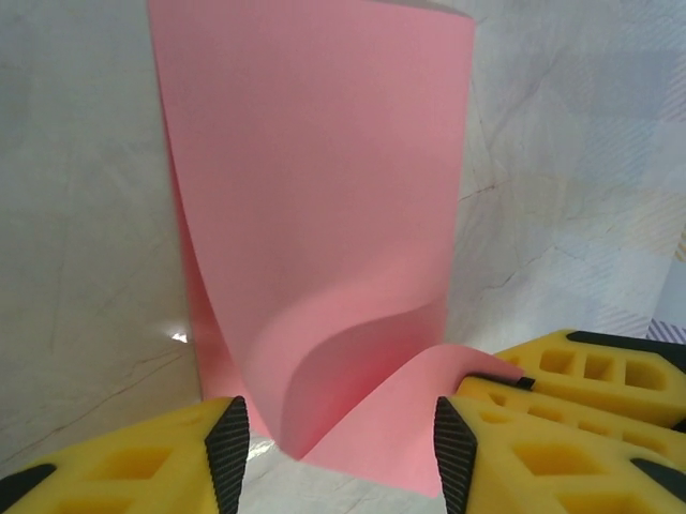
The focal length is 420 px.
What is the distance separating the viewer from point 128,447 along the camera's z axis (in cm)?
6.9

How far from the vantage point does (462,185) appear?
14.5 centimetres

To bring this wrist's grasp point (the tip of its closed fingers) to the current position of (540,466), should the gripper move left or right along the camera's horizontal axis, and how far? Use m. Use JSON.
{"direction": "right", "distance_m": 0.034}

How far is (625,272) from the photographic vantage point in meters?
0.353

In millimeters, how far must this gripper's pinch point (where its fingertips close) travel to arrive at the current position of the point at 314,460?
50

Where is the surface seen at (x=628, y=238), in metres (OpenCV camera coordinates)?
(0.229, -0.016, 0.327)

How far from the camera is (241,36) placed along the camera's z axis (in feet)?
0.259

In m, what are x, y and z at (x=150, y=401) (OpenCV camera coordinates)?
(-0.039, 0.030, 0.088)

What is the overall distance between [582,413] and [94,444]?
0.122 meters

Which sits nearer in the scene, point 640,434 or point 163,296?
point 163,296

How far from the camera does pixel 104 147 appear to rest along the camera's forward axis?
0.069 m

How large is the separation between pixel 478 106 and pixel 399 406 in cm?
10.6

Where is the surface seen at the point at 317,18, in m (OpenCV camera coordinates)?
(-0.004, -0.051, 0.089)

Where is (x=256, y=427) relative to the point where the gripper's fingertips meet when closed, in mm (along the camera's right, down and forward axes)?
(-22, 10, 19)

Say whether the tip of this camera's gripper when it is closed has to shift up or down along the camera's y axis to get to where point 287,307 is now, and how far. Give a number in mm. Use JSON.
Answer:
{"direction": "up", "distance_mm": 23}

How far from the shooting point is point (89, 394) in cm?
7.9

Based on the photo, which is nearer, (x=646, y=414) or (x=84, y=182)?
(x=84, y=182)

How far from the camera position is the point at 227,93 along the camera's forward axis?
0.081 metres

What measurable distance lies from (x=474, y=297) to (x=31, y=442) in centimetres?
15.2

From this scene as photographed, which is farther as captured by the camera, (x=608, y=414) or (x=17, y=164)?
(x=608, y=414)

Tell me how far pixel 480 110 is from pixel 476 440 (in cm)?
10.9

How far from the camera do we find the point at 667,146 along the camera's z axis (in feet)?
1.069

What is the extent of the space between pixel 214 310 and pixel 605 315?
356mm

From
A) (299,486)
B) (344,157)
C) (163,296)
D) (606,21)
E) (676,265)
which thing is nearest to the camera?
(163,296)

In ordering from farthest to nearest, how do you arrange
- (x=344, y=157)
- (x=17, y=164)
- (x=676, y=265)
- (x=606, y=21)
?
(x=676, y=265) > (x=606, y=21) > (x=344, y=157) > (x=17, y=164)

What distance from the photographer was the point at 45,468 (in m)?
0.062
